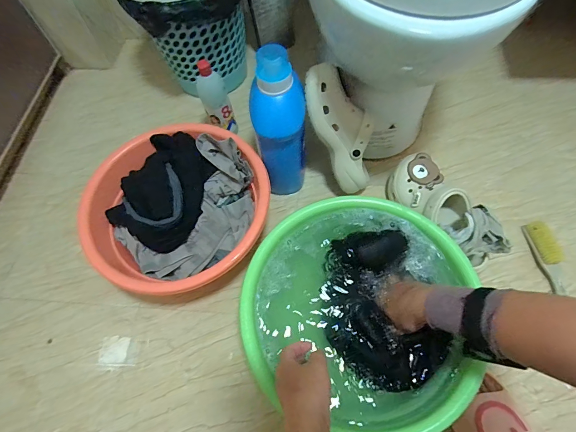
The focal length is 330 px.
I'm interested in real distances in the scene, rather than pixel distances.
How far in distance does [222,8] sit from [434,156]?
56.1 cm

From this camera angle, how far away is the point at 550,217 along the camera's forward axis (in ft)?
2.224

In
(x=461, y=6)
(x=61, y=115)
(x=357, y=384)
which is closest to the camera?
(x=461, y=6)

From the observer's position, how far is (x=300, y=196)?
743mm

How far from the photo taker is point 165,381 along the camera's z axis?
585 millimetres

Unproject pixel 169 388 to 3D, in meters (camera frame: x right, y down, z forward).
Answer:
(-0.206, 0.303, 0.580)

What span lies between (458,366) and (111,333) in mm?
597

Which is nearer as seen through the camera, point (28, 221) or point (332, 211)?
point (332, 211)

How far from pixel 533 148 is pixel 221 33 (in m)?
0.738

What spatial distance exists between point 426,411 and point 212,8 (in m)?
0.784

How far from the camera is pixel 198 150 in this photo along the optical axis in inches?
26.17

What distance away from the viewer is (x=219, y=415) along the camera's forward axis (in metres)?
0.559

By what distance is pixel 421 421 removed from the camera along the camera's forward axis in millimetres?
450

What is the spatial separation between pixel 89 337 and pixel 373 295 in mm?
532

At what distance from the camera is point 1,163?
733 mm

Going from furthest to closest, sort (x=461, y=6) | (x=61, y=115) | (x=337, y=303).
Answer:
(x=61, y=115), (x=337, y=303), (x=461, y=6)

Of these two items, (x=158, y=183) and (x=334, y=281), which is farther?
(x=158, y=183)

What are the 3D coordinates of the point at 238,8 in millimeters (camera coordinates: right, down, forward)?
(-107, -453, 722)

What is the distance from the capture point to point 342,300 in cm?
53.3

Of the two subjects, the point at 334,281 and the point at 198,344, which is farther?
the point at 198,344

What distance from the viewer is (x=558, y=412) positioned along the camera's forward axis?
1.805 feet

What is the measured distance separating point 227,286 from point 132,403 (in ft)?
0.827

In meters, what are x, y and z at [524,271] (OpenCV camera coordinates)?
(0.451, 0.105, 0.626)
